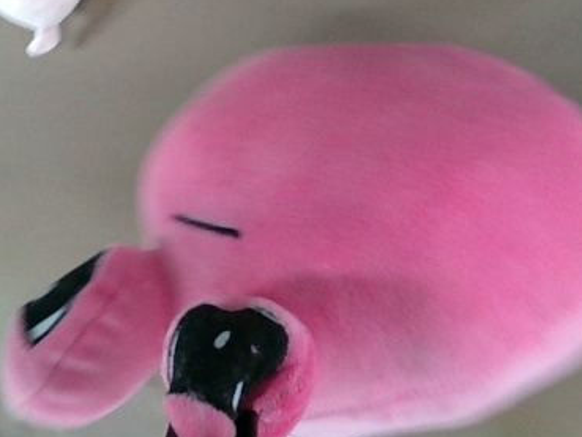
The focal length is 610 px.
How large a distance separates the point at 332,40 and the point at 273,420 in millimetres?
322

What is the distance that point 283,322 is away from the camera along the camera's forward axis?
0.16 meters

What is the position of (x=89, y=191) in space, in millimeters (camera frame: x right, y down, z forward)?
(-199, -26, 591)

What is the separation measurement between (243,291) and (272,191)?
0.146ft

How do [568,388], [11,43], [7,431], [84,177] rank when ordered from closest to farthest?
[568,388], [11,43], [84,177], [7,431]

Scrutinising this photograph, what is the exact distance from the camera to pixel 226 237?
0.20 meters

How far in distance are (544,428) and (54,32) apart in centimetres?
51.9

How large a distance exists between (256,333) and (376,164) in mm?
136

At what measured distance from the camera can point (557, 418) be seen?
0.51 meters

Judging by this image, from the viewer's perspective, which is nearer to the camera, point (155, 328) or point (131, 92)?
point (155, 328)

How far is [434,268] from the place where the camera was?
0.23 metres

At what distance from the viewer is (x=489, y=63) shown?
0.39 metres

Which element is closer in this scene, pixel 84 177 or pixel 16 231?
pixel 84 177

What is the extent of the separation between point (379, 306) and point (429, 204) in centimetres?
7.1

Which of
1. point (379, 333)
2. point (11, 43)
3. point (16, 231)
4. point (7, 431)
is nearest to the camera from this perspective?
point (379, 333)

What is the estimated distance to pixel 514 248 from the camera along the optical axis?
0.28 meters

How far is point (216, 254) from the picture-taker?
19.2cm

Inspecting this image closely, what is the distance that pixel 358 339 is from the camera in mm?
189

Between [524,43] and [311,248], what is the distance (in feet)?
0.81

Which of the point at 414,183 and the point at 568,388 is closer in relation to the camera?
the point at 414,183

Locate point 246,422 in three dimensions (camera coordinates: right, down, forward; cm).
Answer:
(-1.1, 4.9, 14.6)

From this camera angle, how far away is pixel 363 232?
0.22m

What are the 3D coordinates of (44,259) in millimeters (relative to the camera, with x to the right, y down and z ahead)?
(-279, 47, 675)
